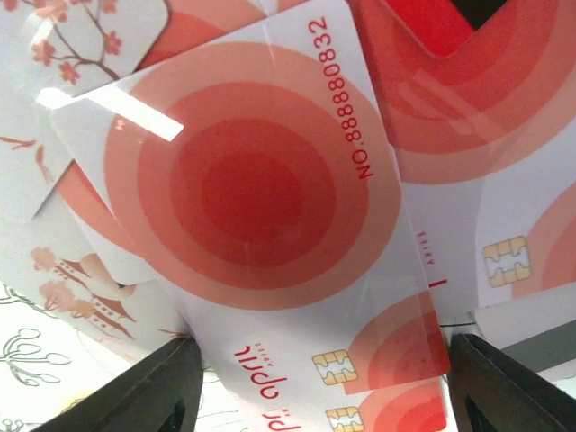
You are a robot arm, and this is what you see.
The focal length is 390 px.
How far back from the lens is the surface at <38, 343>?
101 millimetres

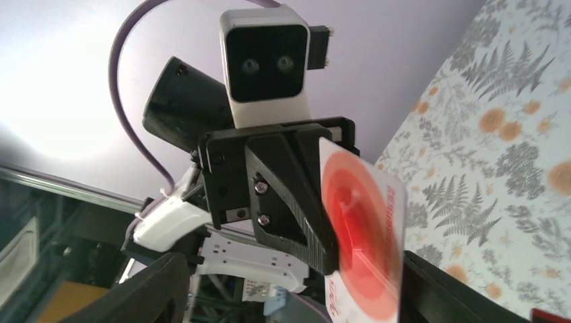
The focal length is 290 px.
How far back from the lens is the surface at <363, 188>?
84 millimetres

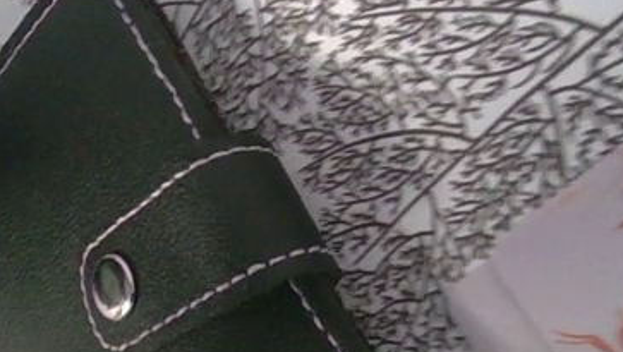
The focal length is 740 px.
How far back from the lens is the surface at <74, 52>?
120 millimetres

